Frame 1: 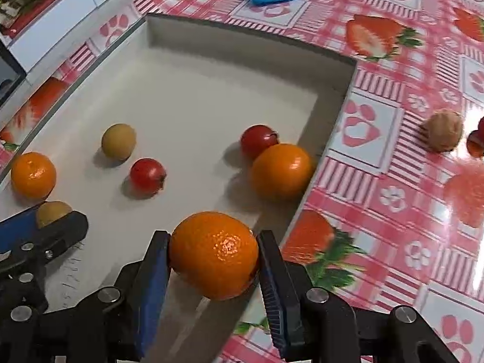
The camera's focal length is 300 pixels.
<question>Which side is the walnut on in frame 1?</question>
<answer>right</answer>
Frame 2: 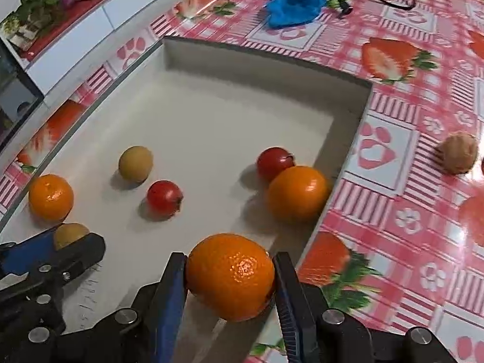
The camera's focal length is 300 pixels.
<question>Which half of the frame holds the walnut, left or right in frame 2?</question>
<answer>right</answer>
